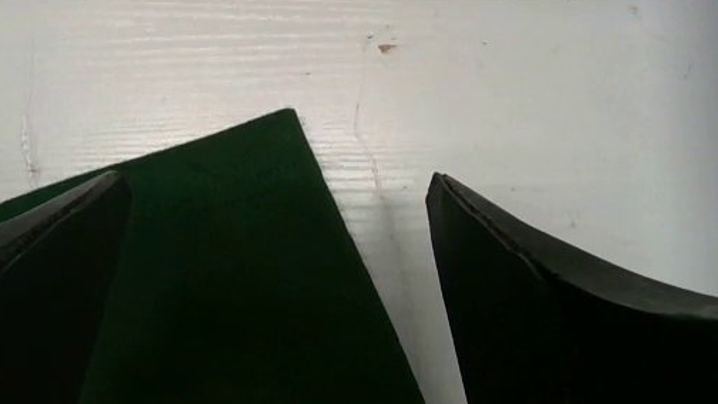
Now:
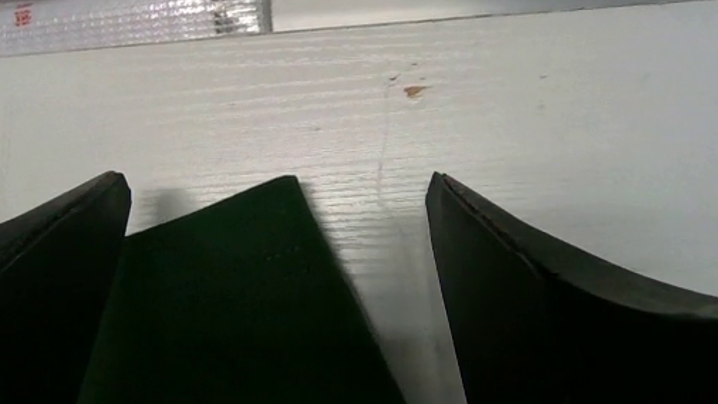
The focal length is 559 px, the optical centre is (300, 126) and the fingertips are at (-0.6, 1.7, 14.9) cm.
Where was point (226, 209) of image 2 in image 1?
[233, 135]
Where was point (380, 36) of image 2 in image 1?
[360, 1]
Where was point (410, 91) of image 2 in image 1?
[383, 48]
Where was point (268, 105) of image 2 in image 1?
[267, 52]
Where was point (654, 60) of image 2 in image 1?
[565, 38]
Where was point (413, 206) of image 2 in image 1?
[381, 139]
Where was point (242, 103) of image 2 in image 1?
[245, 49]
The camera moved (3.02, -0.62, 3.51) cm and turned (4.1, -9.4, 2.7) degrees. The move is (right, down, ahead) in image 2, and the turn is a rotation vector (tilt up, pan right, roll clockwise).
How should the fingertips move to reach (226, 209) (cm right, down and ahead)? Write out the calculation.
Same point in image 1: (233, 135)
Lens distortion: small
Corrected for the turn = (233, 135) rotated by (-4.1, 9.4, -2.7) degrees = (326, 176)
Disparity in x = 326 - 226 = 100 px
Pixels from centre = 326 - 300 = 26 px
Depth = (focal length * move right - pixels from centre * move ahead) / disparity = (559 * 3.02 - 26 * 3.51) / 100 = (1688.18 - 91.26) / 100 = 1596.92 / 100 = 16.0 cm
Right of the camera = (x - centre x) * depth / focal length = (226 - 300) * 16.0 / 559 = -2.1 cm
Down from the camera = (y - centre y) * depth / focal length = (209 - 126) * 16.0 / 559 = 2.4 cm
From the fingertips = (right, down, depth) - fingertips = (-2.1, 2.4, 16.0) - (-0.6, 1.7, 14.9) = (-1.5, 0.7, 1.1) cm
Between the fingers? maybe
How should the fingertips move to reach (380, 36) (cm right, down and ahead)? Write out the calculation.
Same point in image 1: (360, 1)
Lens distortion: small
Corrected for the turn = (360, 1) rotated by (-4.1, 9.4, -2.7) degrees = (449, 34)
Disparity in x = 449 - 380 = 69 px
Pixels from centre = 449 - 300 = 149 px
Depth = (focal length * move right - pixels from centre * move ahead) / disparity = (559 * 3.02 - 149 * 3.51) / 69 = (1688.18 - 522.99) / 69 = 1165.19 / 69 = 16.9 cm
Right of the camera = (x - centre x) * depth / focal length = (380 - 300) * 16.9 / 559 = 2.4 cm
Down from the camera = (y - centre y) * depth / focal length = (36 - 126) * 16.9 / 559 = -2.7 cm
From the fingertips = (right, down, depth) - fingertips = (2.4, -2.7, 16.9) - (-0.6, 1.7, 14.9) = (3.0, -4.4, 2.0) cm
Between the fingers? no
